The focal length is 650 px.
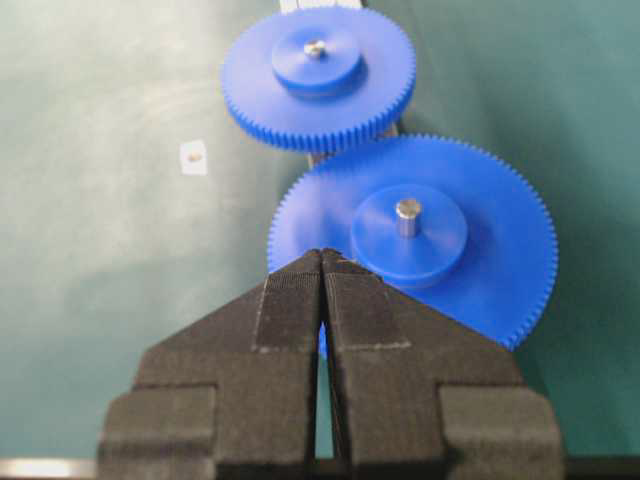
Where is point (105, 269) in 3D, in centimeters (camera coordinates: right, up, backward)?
(-14.0, -1.3, -43.1)

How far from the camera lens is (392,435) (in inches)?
3.09

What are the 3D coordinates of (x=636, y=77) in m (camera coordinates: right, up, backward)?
(0.229, 0.123, -0.465)

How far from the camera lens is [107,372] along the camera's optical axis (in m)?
0.39

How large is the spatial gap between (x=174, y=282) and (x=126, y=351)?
0.05 meters

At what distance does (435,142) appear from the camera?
1.271 ft

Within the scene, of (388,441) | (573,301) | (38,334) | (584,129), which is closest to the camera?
(388,441)

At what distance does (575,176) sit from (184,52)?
1.064 feet

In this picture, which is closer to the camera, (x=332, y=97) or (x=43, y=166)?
(x=332, y=97)

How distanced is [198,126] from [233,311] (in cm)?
40.1

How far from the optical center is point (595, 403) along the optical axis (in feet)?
1.12

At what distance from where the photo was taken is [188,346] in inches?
3.86

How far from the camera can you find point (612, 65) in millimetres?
474

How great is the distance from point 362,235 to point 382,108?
8.9 centimetres

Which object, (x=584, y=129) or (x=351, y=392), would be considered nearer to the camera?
(x=351, y=392)

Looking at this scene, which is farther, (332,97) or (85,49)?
(85,49)

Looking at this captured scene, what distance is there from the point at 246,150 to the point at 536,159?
20.2cm

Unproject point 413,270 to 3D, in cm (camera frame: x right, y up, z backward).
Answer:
(4.9, -1.1, -32.6)

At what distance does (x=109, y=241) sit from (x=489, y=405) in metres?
0.40

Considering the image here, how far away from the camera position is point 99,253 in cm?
43.9

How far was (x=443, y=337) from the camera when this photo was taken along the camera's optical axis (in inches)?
3.83

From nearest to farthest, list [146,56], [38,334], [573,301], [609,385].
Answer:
1. [609,385]
2. [573,301]
3. [38,334]
4. [146,56]

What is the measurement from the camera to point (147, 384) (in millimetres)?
86
